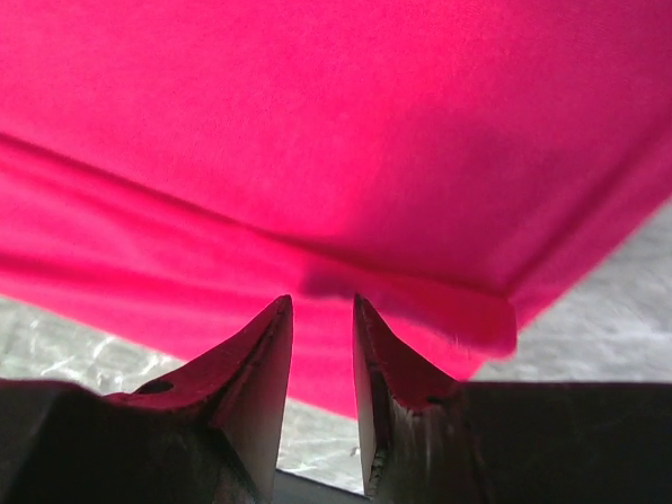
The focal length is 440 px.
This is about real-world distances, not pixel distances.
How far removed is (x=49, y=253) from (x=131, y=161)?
7.2 centimetres

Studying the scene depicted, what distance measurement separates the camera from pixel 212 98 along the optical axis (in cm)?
13.2

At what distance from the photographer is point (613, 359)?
0.18m

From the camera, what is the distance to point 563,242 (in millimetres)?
142

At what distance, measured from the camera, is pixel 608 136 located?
0.12m

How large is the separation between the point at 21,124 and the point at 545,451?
0.598ft

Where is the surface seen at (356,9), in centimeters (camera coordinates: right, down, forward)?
(0.5, -5.9, 10.8)

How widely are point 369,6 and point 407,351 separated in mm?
82

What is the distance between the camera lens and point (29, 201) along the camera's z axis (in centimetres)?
17.3

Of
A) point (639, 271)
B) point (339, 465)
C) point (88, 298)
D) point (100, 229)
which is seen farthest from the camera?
point (339, 465)

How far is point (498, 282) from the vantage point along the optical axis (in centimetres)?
16.0

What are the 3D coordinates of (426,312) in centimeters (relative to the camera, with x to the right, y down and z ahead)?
(3.4, 2.3, 16.5)

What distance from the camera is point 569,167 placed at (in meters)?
0.12

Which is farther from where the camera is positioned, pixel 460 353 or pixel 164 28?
pixel 460 353

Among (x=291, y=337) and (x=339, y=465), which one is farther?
(x=339, y=465)

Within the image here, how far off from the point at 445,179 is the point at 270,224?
0.214 ft

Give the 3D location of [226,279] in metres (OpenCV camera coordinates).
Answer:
(-0.045, 0.011, 0.180)

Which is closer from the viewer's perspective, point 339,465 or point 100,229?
point 100,229

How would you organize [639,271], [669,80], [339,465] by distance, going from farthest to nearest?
[339,465] → [639,271] → [669,80]

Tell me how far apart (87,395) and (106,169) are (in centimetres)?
14.6

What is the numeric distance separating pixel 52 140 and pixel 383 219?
120 mm

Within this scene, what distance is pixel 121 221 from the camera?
170 mm

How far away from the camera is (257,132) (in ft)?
0.45
